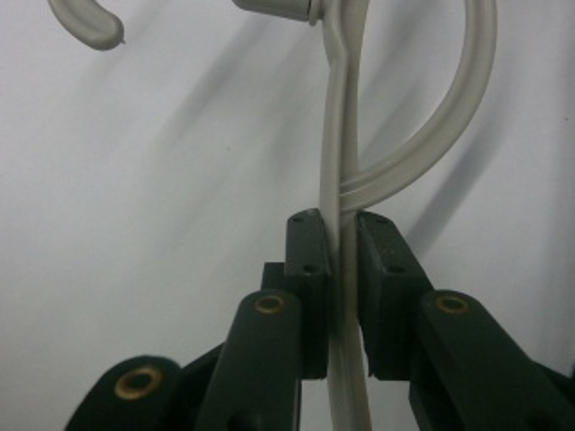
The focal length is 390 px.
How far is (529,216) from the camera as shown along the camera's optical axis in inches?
5.25

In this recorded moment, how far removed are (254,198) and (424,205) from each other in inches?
2.66

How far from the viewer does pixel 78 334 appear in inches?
6.64

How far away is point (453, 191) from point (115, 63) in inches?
6.73

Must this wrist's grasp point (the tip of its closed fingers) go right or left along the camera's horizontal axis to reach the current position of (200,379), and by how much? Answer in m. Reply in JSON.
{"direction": "left", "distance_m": 0.029}

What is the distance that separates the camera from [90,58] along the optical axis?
0.20 metres

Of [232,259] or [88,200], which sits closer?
[232,259]

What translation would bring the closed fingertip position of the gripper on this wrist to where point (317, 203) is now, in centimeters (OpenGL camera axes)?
(-0.3, 1.2, -4.2)

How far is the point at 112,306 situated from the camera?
167 mm

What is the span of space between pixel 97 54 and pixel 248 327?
19.1cm

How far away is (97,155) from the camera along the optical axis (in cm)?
18.7

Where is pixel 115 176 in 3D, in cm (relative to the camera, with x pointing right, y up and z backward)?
(-7.8, 1.8, -18.2)

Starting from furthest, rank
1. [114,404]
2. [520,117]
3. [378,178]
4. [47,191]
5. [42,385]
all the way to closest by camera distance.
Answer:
[47,191]
[42,385]
[520,117]
[378,178]
[114,404]

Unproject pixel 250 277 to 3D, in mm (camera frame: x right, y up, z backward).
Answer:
(-14, -24, -155)

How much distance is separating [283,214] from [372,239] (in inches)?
2.74

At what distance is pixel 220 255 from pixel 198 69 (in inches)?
3.51

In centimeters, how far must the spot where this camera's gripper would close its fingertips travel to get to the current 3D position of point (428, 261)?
4.5

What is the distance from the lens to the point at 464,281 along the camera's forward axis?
13.4 cm

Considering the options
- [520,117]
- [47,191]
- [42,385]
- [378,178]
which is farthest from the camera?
[47,191]

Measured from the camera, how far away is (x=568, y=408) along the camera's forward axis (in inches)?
1.86

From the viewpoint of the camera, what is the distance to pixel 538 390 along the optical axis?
5.0 cm

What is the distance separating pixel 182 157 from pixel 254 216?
45 millimetres

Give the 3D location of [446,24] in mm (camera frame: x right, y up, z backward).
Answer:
(66, 79, -158)

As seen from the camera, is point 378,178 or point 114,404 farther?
point 378,178

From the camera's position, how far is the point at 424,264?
13.9cm

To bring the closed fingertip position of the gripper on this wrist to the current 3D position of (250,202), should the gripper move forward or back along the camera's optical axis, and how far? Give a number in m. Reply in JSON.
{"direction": "forward", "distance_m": 0.049}

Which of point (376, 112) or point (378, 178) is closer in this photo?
point (378, 178)
